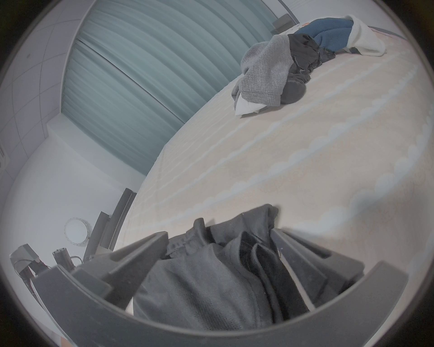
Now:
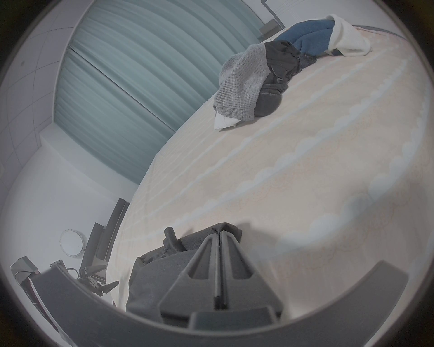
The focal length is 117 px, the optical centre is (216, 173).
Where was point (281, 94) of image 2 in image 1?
[305, 84]
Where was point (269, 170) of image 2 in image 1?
[304, 151]
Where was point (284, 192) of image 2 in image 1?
[322, 171]
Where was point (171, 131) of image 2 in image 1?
[180, 123]
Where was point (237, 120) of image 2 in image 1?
[263, 105]
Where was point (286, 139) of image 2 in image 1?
[317, 124]
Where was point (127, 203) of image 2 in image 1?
[134, 193]
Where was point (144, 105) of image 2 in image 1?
[154, 95]
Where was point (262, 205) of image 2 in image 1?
[301, 184]
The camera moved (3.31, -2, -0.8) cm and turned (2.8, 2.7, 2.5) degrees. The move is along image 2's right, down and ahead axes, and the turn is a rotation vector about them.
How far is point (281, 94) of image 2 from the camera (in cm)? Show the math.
In image 1: (305, 84)
Lens distortion: too large to triangulate
Depth by eye: about 19.4 cm
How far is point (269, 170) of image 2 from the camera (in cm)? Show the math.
In image 1: (304, 151)
Lens distortion: too large to triangulate
Depth by eye: about 12.8 cm
